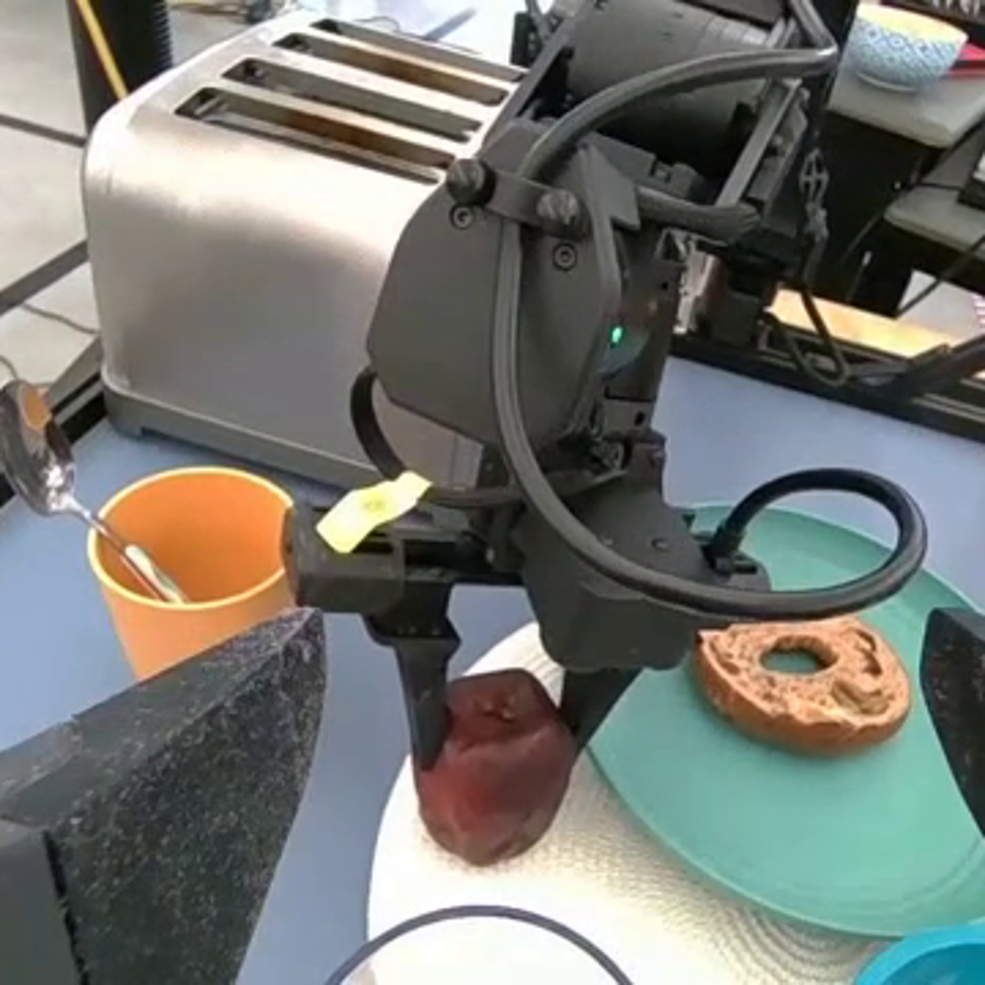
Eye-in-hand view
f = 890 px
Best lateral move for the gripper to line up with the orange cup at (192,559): left.
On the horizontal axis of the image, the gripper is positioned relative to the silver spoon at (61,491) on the right.
